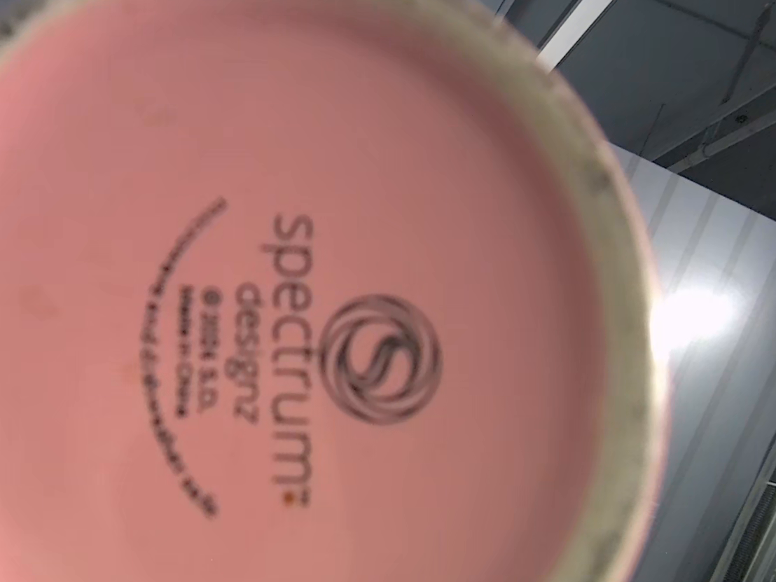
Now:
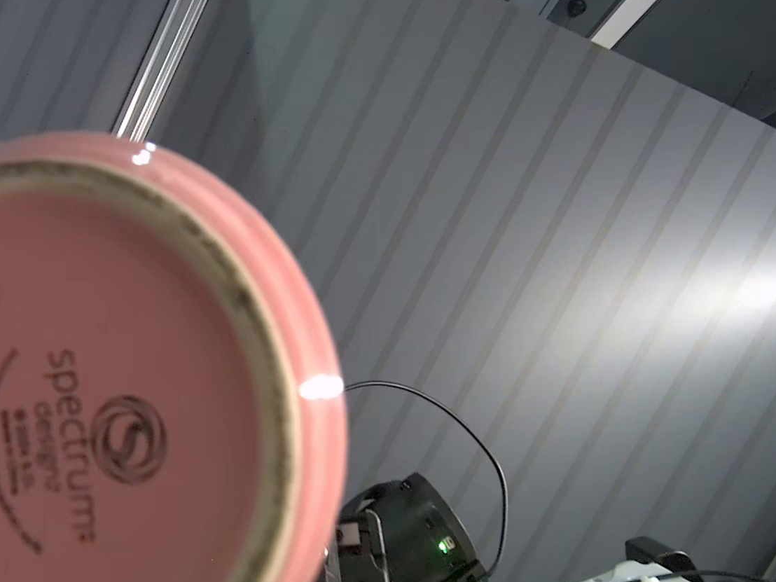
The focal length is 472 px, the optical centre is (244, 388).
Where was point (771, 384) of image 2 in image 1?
[697, 409]
